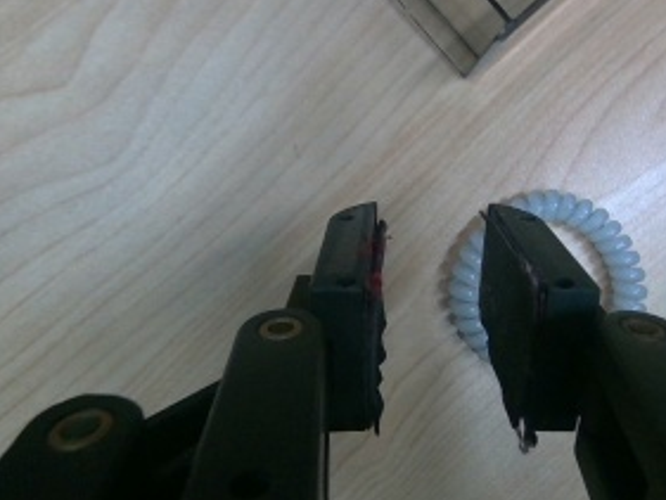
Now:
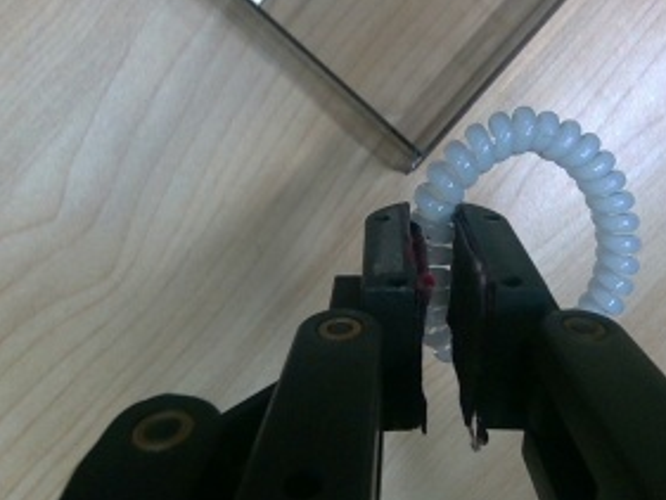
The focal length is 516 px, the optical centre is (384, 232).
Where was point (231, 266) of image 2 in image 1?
[259, 166]
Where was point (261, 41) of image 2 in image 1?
out of view
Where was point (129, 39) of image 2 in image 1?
out of view
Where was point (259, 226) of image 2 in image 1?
[300, 123]
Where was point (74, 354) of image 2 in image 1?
[51, 251]
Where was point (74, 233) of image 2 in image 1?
[82, 105]
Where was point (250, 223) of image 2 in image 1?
[289, 118]
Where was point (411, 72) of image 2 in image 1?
out of view
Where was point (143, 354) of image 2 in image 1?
[135, 261]
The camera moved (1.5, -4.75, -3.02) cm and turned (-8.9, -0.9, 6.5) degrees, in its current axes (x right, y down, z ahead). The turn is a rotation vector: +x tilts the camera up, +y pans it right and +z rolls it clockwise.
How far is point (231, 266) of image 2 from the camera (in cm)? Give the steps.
Same point in image 1: (259, 166)
Lens distortion: small
With the camera's turn undone = (259, 166) rotated by (8.9, 0.9, -6.5) degrees = (252, 98)
Disparity in y = 98 - 266 = -168 px
Pixels from centre = 98 - 232 = -134 px
Depth = (focal length * move down - pixels from centre * move ahead) / disparity = (516 * (-4.75) - (-134) * (-3.02)) / (-168) = (-2451 - 404.68) / (-168) = -2855.68 / (-168) = 17.0 cm
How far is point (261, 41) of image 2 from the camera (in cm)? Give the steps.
Same point in image 1: out of view, so can't triangulate
Depth by eye ~ 16.0 cm
